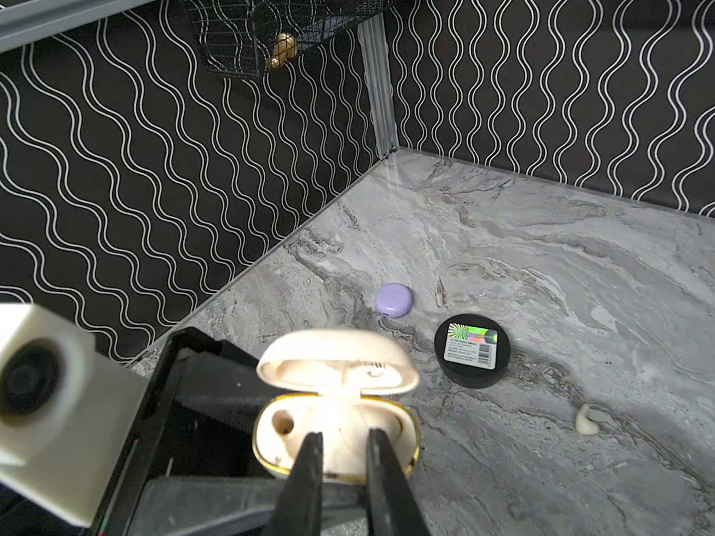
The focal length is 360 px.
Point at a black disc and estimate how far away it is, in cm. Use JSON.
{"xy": [472, 350], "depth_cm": 40.9}
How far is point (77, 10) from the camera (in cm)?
39.7
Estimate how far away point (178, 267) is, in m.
0.595
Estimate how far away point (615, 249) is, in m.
0.497
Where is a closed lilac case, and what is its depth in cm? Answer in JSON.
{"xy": [396, 299], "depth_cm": 49.1}
